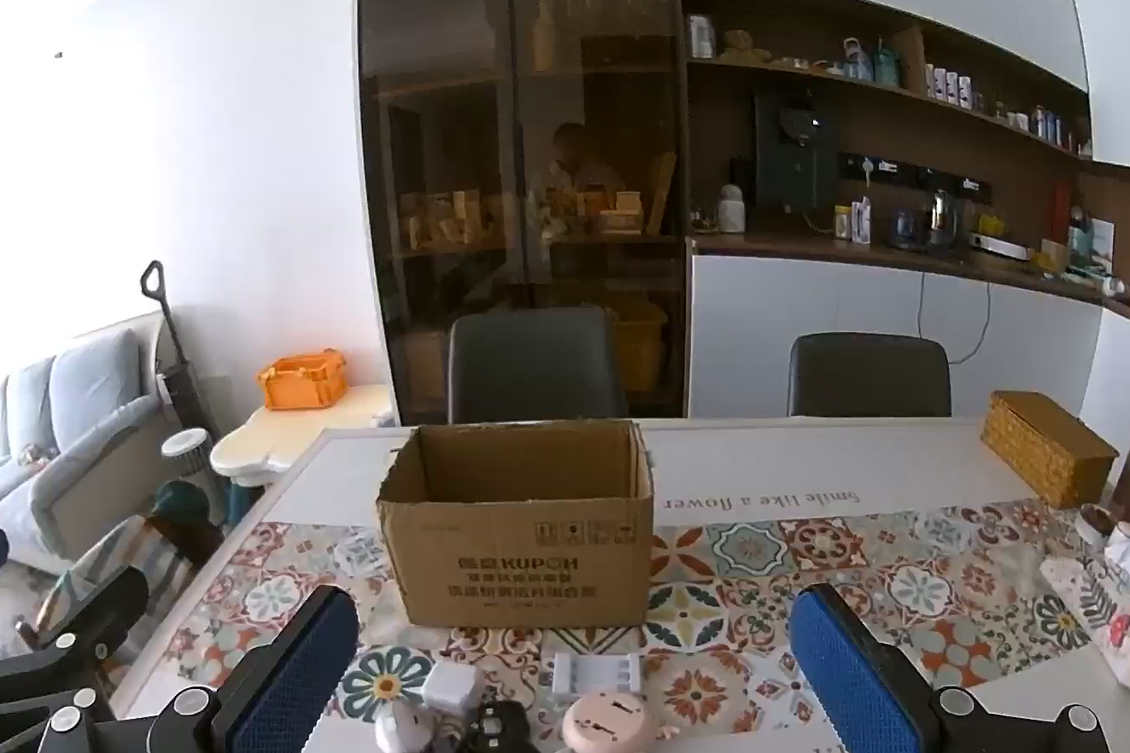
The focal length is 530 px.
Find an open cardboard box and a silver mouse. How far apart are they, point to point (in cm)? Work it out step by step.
Open cardboard box: at (519, 528), depth ≈ 41.8 cm
Silver mouse: at (404, 732), depth ≈ 34.7 cm
Difference across the image ≈ 17.9 cm
Depth difference = 41.8 - 34.7 = 7.1 cm
Distance = √(difference across the image² + depth difference²) = √(17.9² + 7.1²) = 19.3 cm
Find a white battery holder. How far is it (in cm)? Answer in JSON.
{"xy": [596, 674], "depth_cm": 41.9}
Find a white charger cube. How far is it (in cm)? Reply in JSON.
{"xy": [453, 687], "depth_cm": 38.9}
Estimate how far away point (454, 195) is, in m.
1.275
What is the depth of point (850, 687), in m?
0.078
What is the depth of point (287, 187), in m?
1.530
